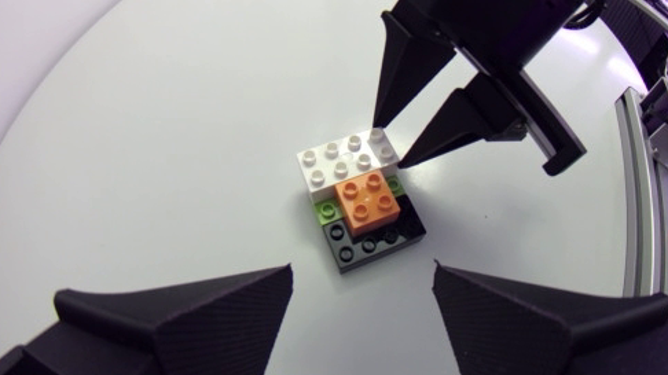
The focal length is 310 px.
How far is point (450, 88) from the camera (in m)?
0.288
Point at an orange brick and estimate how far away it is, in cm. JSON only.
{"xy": [370, 208], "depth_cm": 19.2}
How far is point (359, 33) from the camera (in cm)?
31.9
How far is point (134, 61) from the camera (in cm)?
29.8
